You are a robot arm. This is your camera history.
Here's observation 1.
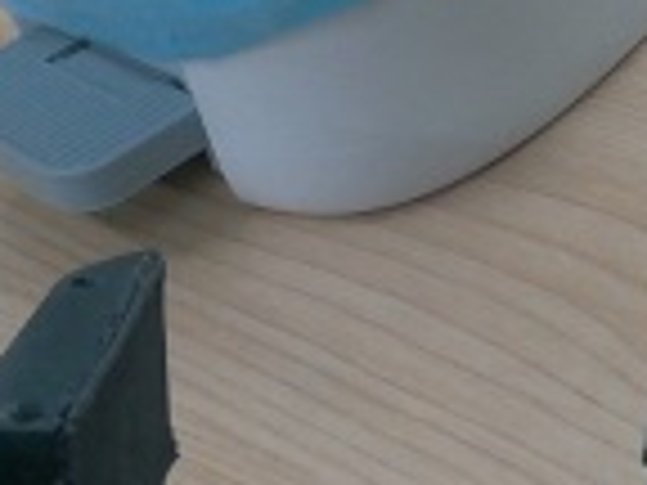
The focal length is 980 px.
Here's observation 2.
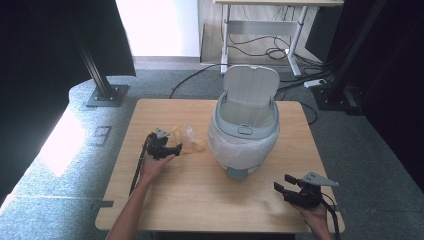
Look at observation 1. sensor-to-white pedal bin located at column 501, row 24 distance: 20.1 cm.
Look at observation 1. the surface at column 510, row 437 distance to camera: 17.7 cm.
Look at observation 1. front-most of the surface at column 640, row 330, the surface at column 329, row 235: The surface at column 640, row 330.
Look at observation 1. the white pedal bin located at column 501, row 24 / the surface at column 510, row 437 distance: 8.3 cm.
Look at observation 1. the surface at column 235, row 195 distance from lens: 23.9 cm.
